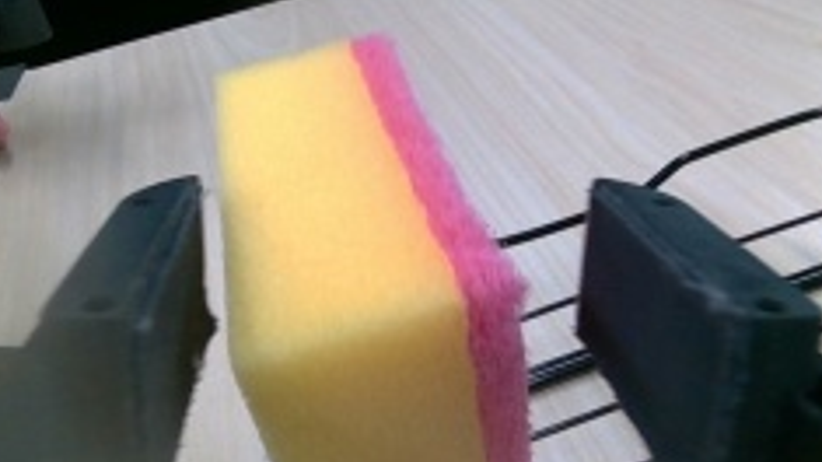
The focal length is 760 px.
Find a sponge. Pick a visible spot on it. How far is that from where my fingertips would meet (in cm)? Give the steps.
Where the fingertips would meet: pixel (387, 232), depth ≈ 11.2 cm
Sponge: pixel (372, 281), depth ≈ 6.6 cm
Forward = object depth - fingertip depth = 6.6 - 11.2 = -4.6 cm
Right of the fingertips ≈ -0.5 cm
Down from the fingertips ≈ 0.2 cm
Straight-line distance = sqrt(forward^2 + right^2 + down^2) = sqrt((-4.6)^2 + (-0.5)^2 + 0.2^2) = 4.6 cm
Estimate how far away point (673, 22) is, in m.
0.40
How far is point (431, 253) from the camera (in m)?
0.07
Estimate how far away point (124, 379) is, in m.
0.07
